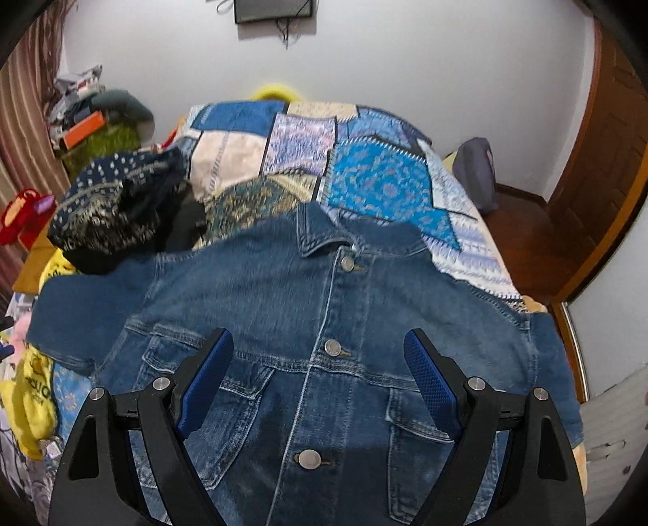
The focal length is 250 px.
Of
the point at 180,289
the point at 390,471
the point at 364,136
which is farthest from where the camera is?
the point at 364,136

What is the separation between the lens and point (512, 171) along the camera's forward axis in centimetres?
128.6

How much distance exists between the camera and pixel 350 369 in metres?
0.21

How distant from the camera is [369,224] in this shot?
1.059 feet

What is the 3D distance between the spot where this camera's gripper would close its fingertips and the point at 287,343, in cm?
10.1

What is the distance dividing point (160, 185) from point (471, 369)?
0.49 m

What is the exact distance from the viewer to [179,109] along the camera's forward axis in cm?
116.0

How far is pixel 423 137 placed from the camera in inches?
25.82

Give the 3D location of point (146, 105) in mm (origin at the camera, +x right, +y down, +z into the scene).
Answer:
(-1098, -1067, 1097)

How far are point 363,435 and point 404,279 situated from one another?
18.1cm

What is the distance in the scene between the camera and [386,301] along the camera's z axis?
26.5cm

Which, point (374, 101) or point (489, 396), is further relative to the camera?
point (374, 101)

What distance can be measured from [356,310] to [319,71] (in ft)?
4.36

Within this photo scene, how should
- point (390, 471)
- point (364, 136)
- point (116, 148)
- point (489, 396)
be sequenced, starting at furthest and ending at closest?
point (116, 148) → point (364, 136) → point (390, 471) → point (489, 396)

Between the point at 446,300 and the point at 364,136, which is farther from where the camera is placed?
the point at 364,136

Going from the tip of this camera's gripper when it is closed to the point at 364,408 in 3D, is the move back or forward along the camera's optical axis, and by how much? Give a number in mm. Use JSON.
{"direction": "forward", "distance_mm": 53}

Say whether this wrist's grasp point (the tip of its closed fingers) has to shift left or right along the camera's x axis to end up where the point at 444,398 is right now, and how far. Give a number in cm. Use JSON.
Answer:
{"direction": "right", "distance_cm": 4.4}

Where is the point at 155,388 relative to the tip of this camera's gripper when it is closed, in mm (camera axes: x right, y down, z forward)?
(-56, 5, -63)

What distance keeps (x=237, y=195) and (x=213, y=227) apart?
7.0 centimetres

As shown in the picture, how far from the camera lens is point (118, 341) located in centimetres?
21.5

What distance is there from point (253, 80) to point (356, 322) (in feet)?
4.65

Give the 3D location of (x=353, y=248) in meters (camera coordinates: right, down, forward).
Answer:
(0.045, -0.024, 0.290)

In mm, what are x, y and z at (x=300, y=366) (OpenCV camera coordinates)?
(-12, 85, 205)

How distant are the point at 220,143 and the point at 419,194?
46.4 centimetres

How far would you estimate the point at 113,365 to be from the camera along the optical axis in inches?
7.43

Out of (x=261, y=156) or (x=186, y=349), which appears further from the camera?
(x=261, y=156)

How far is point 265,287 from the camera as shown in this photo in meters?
0.26
